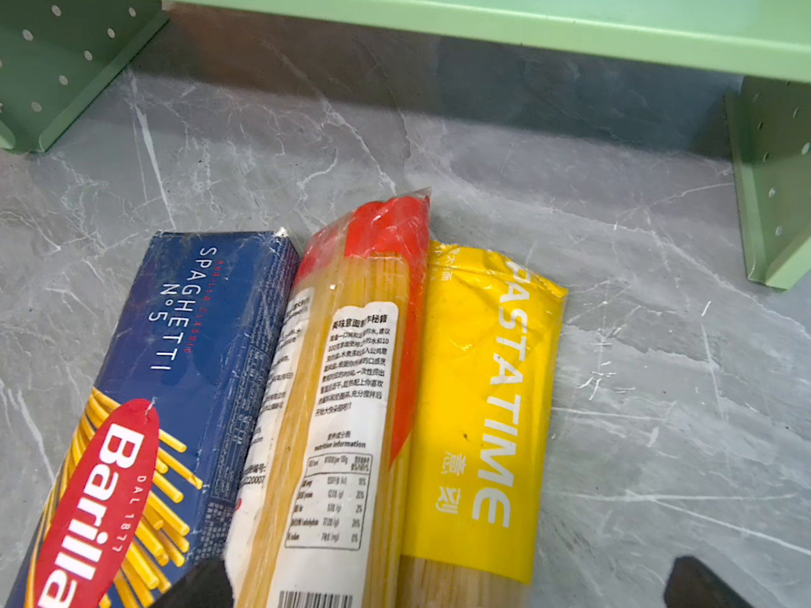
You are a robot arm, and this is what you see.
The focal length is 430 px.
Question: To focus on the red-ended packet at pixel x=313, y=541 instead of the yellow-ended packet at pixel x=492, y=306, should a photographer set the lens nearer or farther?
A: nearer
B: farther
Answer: A

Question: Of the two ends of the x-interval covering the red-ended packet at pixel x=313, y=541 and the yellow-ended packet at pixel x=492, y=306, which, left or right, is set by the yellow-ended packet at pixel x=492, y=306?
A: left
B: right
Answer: B

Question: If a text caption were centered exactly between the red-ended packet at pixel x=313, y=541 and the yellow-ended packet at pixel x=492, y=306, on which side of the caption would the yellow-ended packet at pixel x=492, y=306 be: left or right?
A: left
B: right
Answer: B

